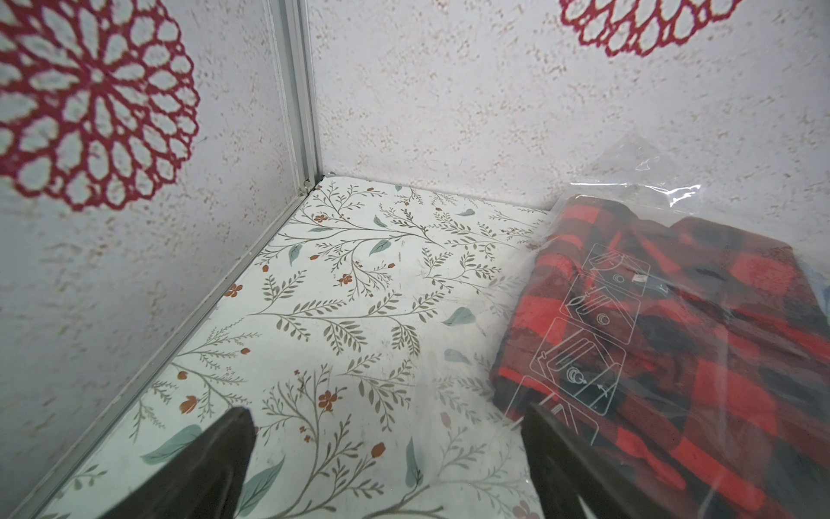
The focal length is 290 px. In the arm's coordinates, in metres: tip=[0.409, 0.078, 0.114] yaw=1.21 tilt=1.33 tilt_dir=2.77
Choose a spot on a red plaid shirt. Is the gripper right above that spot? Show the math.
Red plaid shirt: at (667, 339)
Where the gripper would land: (391, 503)
Gap right in the picture: about 0.203 m
Gap up in the picture: about 0.083 m
Picture right, in the arm's axes = (cos(yaw), sin(yaw)) = (cos(1.21), sin(1.21)) = (0.353, 0.936)
Picture up, in the arm's axes = (-sin(yaw), cos(yaw)) = (-0.936, 0.353)
Move = gap right * picture right + gap up * picture up = 0.203 * (0.353, 0.936) + 0.083 * (-0.936, 0.353) = (-0.006, 0.219) m
Goal = tip + move = (0.409, 0.078) + (-0.006, 0.219) = (0.403, 0.297) m
Length of the move = sqrt((-0.006)^2 + 0.219^2) = 0.219 m
Lined up (within 0.02 m)? 0.219 >= 0.02, so no
